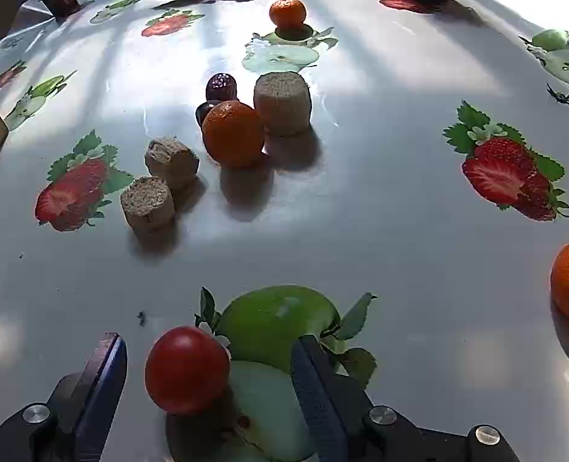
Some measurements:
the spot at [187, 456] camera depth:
4.6 inches
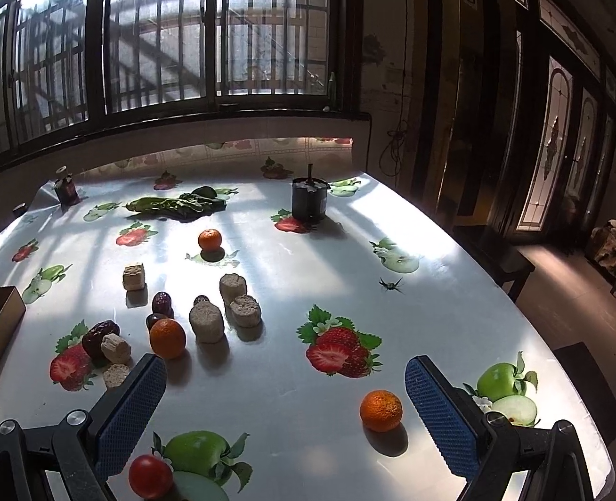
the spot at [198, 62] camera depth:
43.8 inches
